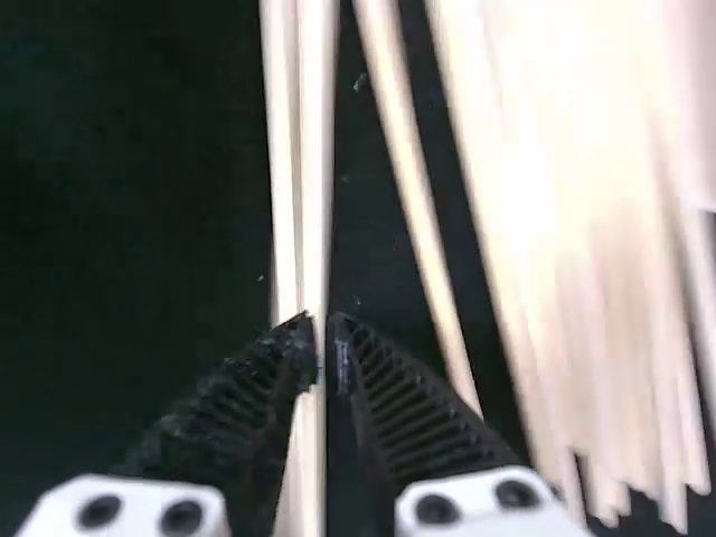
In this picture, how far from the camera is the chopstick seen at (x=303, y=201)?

15.1 centimetres.

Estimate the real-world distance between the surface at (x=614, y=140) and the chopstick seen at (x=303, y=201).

9.2 centimetres.

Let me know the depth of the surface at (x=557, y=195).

15.4 centimetres.

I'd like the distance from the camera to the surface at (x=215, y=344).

16.0 centimetres.

